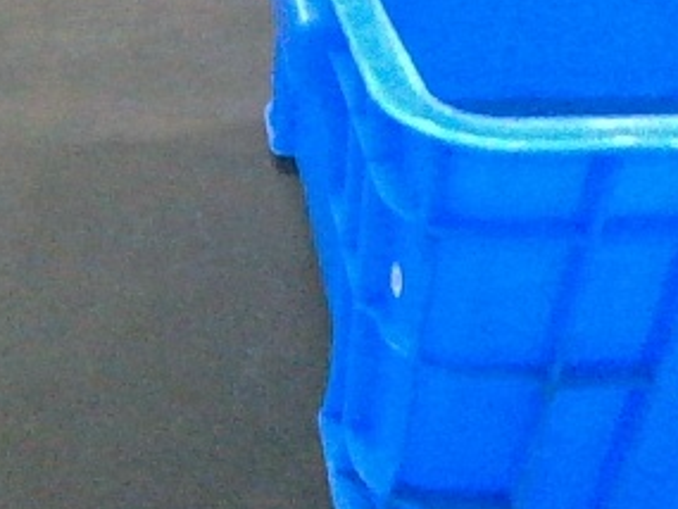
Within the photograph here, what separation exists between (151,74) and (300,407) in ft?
1.06

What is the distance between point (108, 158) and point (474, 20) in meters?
0.22

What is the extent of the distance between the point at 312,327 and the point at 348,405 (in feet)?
0.32

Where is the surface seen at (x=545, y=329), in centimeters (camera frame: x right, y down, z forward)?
(5.4, 2.0, 27.2)

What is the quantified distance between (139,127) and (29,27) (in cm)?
19.1

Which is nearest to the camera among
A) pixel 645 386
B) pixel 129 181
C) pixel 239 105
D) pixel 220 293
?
pixel 645 386

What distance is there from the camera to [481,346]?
276 mm

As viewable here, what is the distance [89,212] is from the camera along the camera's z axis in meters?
0.49

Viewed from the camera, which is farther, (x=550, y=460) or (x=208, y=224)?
(x=208, y=224)

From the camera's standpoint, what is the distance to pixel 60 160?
20.86 inches

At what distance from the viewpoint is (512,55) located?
0.57m

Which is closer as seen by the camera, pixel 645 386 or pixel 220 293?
pixel 645 386

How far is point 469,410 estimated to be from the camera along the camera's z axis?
292 mm

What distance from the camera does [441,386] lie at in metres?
0.29

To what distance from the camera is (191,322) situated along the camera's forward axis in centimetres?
42.6

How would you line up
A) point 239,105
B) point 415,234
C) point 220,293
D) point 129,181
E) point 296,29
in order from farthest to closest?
point 239,105
point 129,181
point 220,293
point 296,29
point 415,234

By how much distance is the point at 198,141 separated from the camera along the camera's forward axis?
558 millimetres

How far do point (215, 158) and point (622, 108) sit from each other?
0.786ft

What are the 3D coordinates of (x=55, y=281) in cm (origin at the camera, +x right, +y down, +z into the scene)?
(-13.2, 1.3, 44.0)

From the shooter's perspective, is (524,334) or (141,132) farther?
(141,132)

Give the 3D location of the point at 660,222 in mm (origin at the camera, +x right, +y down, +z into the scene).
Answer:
(78, -8, 251)

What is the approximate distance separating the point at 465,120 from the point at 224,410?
19.5 cm

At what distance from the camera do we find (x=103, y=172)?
1.714 ft
